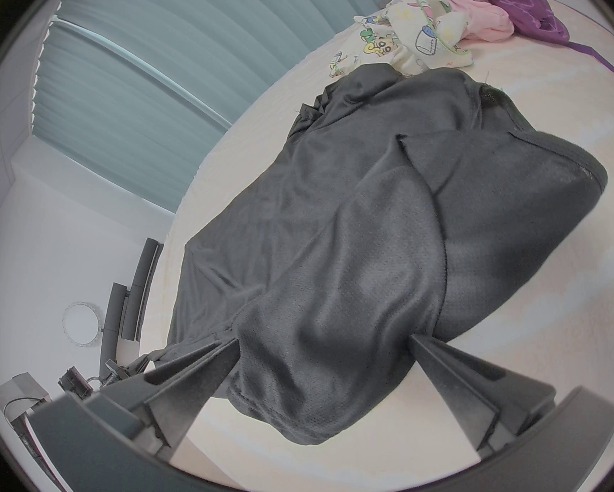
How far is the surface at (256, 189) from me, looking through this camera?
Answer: 268 millimeters.
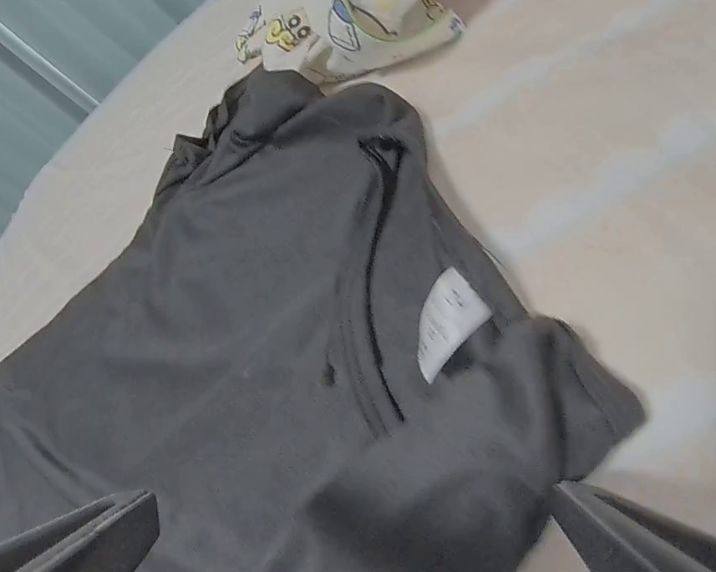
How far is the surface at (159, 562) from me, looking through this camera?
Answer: 160 millimeters.
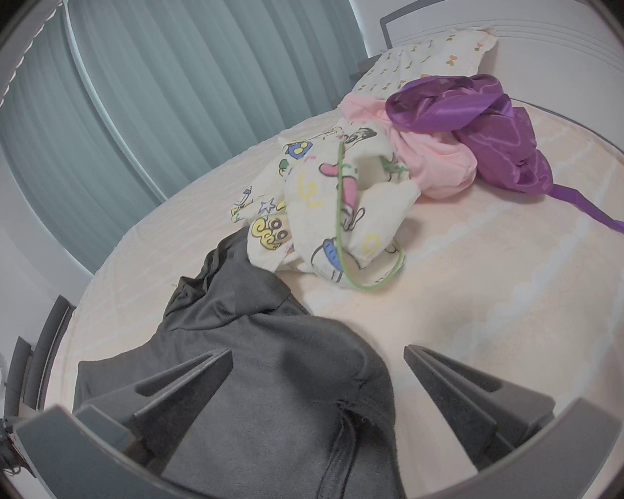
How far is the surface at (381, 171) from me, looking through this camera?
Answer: 131 millimeters.
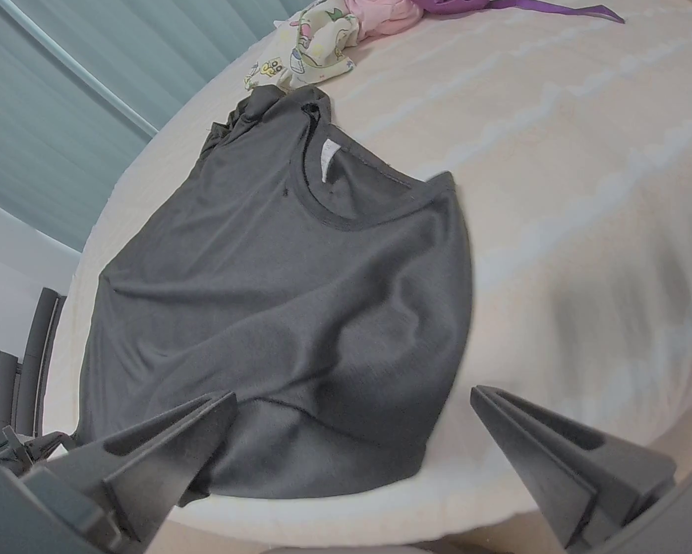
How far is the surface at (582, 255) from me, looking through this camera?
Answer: 94 millimeters.
